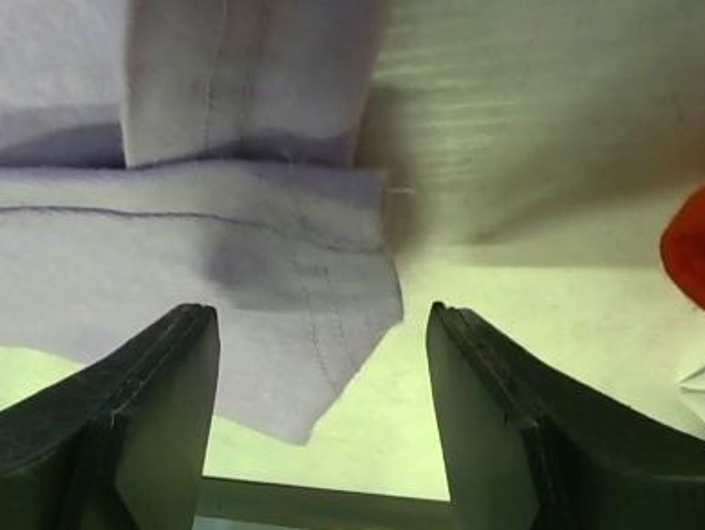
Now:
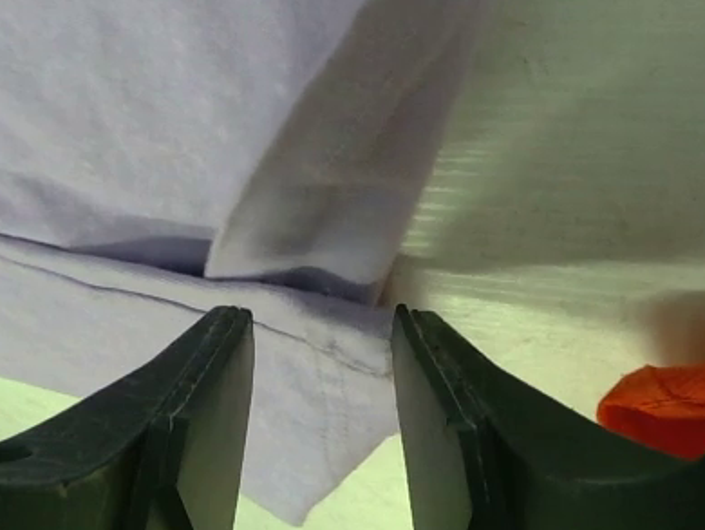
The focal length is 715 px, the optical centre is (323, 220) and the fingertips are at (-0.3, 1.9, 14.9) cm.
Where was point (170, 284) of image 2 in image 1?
[88, 187]
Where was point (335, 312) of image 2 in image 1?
[301, 182]
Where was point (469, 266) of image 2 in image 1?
[468, 90]
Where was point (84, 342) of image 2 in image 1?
[12, 283]
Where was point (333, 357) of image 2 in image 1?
[309, 241]
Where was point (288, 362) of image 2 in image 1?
[255, 259]
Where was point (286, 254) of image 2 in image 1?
[221, 113]
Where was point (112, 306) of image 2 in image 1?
[27, 230]
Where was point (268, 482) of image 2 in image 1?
[259, 403]
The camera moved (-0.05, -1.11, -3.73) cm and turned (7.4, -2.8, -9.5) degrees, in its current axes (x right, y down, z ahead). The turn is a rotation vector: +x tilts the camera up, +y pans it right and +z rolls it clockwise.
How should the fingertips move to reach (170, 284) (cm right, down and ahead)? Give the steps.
Same point in image 1: (88, 187)
Lens distortion: small
With the camera's turn undone = (88, 187) rotated by (-7.4, 2.8, 9.5) degrees = (127, 244)
Parallax in x = 127 - 170 = -43 px
Pixels from centre = 127 - 323 = -196 px
Depth = (focal length * move right - pixels from centre * move ahead) / parallax = (715 * (-0.05) - (-196) * (-3.73)) / (-43) = (-35.75 - 731.08) / (-43) = -766.83 / (-43) = 17.8 cm
Right of the camera = (x - centre x) * depth / focal length = (170 - 323) * 17.8 / 715 = -3.8 cm
Down from the camera = (y - centre y) * depth / focal length = (284 - 220) * 17.8 / 715 = 1.6 cm
From the fingertips = (right, down, depth) - fingertips = (-3.8, 1.6, 17.8) - (-0.3, 1.9, 14.9) = (-3.5, -0.3, 2.9) cm
Between the fingers? no
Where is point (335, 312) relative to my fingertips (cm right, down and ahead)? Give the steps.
Same point in image 1: (301, 182)
Lens distortion: small
With the camera's turn undone = (301, 182) rotated by (-7.4, 2.8, 9.5) degrees = (335, 274)
Parallax in y = 274 - 312 = -38 px
Pixels from centre = 274 - 220 = 54 px
Depth = (focal length * move down - pixels from centre * move ahead) / parallax = (715 * (-1.11) - 54 * (-3.73)) / (-38) = (-793.65 - (-201.42)) / (-38) = -592.23 / (-38) = 15.6 cm
Right of the camera = (x - centre x) * depth / focal length = (335 - 323) * 15.6 / 715 = 0.3 cm
Down from the camera = (y - centre y) * depth / focal length = (312 - 220) * 15.6 / 715 = 2.0 cm
From the fingertips = (right, down, depth) - fingertips = (0.3, 2.0, 15.6) - (-0.3, 1.9, 14.9) = (0.6, 0.1, 0.7) cm
Between the fingers? yes
